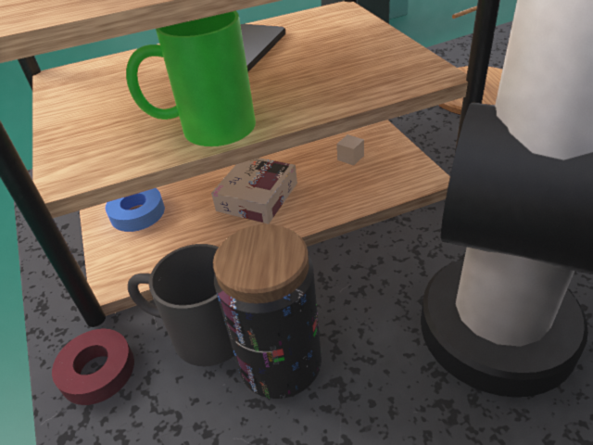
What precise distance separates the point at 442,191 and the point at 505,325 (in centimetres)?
23.7

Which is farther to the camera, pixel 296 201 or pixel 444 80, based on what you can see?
pixel 296 201

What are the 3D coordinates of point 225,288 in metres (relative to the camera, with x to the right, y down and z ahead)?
(-0.050, 0.047, 0.360)

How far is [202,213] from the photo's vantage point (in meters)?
0.615

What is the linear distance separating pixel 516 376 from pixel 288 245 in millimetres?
213

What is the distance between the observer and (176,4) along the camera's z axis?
1.217 ft

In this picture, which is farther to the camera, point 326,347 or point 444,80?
point 444,80

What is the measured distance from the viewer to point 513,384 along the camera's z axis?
1.344ft

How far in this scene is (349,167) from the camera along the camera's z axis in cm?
66.0

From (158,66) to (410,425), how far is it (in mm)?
486

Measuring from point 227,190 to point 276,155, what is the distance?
0.126 meters

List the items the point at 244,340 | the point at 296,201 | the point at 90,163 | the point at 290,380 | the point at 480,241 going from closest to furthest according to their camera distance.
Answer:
the point at 480,241 < the point at 244,340 < the point at 290,380 < the point at 90,163 < the point at 296,201

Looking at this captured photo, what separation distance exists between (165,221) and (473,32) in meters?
0.396

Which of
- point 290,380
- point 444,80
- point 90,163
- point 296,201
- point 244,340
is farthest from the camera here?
point 296,201

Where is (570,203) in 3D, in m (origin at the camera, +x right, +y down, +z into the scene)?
(0.167, -0.012, 0.309)

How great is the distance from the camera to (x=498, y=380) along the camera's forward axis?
1.348 ft

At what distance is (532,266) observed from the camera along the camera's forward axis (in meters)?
0.360

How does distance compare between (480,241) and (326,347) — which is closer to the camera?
(480,241)

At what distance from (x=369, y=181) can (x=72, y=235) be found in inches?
14.84

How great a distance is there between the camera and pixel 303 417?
42.9 centimetres

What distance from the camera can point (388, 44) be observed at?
606mm

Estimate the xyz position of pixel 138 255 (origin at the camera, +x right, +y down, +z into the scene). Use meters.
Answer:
(-0.178, 0.037, 0.569)

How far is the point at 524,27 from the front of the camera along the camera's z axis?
1.011 feet
